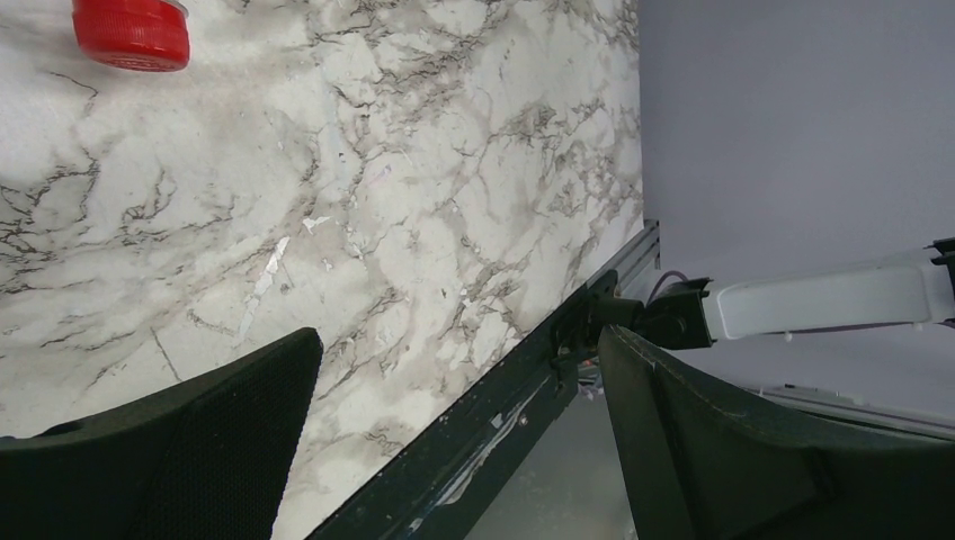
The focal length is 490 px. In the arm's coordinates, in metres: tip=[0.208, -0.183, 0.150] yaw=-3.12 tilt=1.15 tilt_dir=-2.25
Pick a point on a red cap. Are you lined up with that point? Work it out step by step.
Red cap: pixel (134, 32)
Spot straight below the gripper: (214, 296)
Gap right in the picture ≈ -0.044 m
Gap up in the picture ≈ 0.096 m
Picture right, in the arm's axes = (cos(yaw), sin(yaw)) = (cos(-3.12), sin(-3.12)) = (-1.000, -0.022)
Picture up, in the arm's axes = (-sin(yaw), cos(yaw)) = (0.022, -1.000)
Move = gap right × picture right + gap up × picture up = -0.044 × (-1.000, -0.022) + 0.096 × (0.022, -1.000) = (0.046, -0.095) m
Goal = tip + move = (0.208, -0.183) + (0.046, -0.095) = (0.254, -0.278) m
Distance to move = √(0.046² + (-0.095)²) = 0.106 m
Lined up (within 0.02 m)? 0.106 ≥ 0.02, so no
